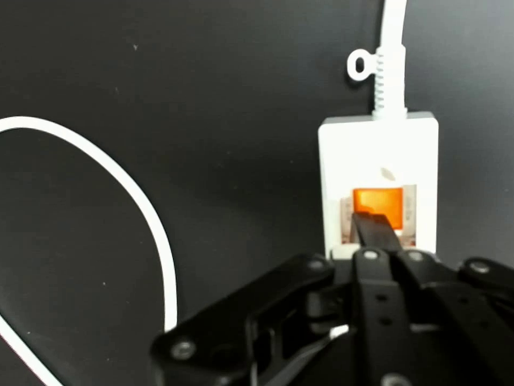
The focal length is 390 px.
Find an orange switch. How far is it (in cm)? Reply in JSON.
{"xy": [375, 200], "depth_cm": 18.0}
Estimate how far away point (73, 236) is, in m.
0.260
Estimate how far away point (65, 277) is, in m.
0.270
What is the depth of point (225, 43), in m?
0.205
